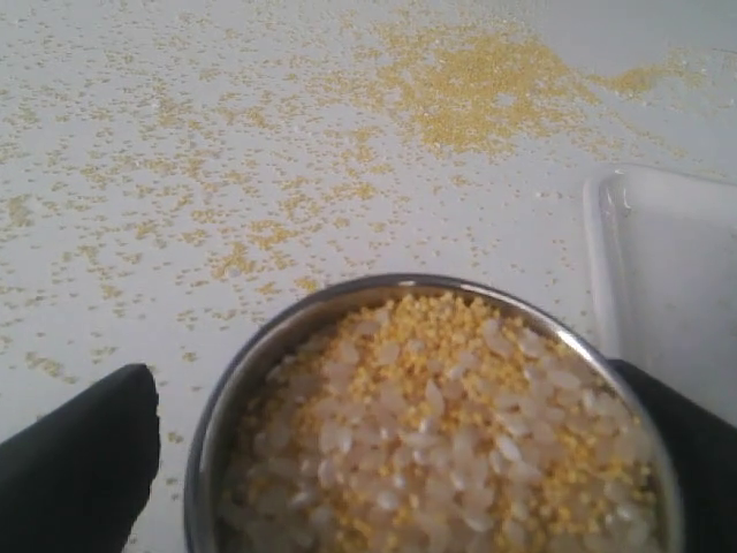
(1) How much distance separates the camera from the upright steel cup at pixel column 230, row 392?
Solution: Estimated at 0.088 m.
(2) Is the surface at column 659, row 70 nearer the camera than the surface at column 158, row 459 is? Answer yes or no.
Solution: No
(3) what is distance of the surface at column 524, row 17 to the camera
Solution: The camera is 0.394 m from the surface at column 524, row 17.
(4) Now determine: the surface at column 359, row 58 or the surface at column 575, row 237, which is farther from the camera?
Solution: The surface at column 359, row 58 is the more distant one.
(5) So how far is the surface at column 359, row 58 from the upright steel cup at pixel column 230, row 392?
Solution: Around 0.272 m.
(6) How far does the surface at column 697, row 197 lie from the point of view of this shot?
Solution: Maybe 0.247 m.
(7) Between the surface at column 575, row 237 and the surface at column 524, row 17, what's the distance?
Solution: Roughly 0.224 m.
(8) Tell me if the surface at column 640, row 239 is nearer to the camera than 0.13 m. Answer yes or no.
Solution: No
